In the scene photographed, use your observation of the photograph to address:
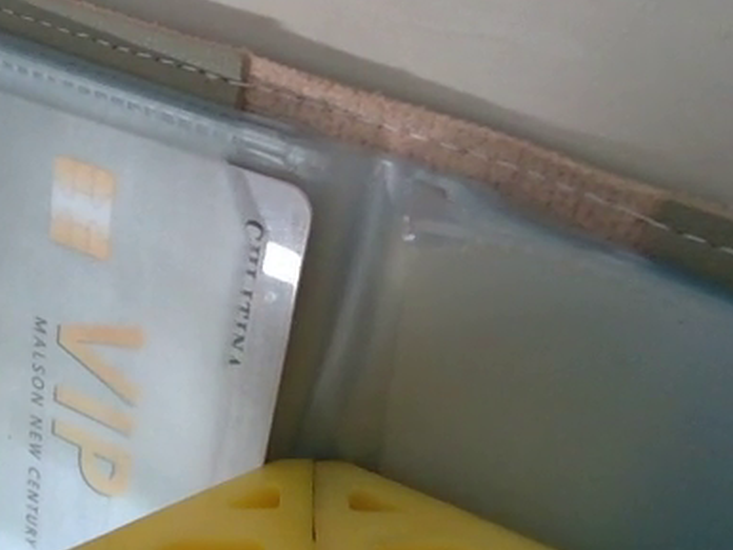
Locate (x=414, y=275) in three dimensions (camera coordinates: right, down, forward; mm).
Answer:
(5, 0, 81)

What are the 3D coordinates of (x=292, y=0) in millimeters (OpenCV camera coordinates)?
(-8, -30, 79)

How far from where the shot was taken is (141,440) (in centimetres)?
9.3

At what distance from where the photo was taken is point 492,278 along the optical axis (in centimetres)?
7.8

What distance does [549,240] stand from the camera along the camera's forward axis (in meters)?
0.075

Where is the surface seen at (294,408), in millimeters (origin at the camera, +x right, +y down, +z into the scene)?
(-9, 16, 90)

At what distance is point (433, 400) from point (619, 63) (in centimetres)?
4.0

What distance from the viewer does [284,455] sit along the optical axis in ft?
0.303

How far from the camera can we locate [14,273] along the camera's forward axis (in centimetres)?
9.1

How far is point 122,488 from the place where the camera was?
9.7cm

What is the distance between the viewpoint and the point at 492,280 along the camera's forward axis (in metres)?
0.078

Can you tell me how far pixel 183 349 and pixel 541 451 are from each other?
0.041 meters

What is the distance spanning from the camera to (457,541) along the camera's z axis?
73 millimetres

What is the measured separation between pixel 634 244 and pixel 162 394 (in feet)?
0.183

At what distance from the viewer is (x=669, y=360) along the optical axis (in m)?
0.074

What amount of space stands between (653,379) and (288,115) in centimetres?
4.6

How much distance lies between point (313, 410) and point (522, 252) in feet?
0.104
